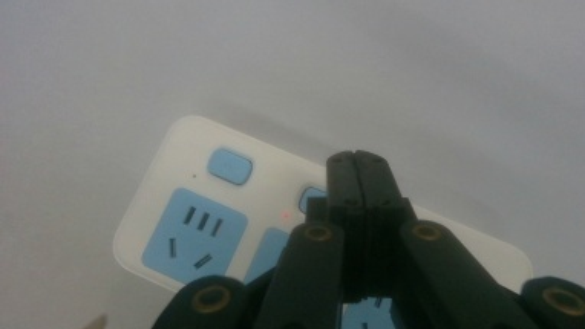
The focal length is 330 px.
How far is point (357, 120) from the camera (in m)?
0.177
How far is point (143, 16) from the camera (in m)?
0.184
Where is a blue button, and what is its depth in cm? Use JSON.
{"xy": [228, 166], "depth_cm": 14.1}
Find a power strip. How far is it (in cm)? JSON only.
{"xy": [215, 211], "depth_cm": 13.8}
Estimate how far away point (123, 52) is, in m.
0.180
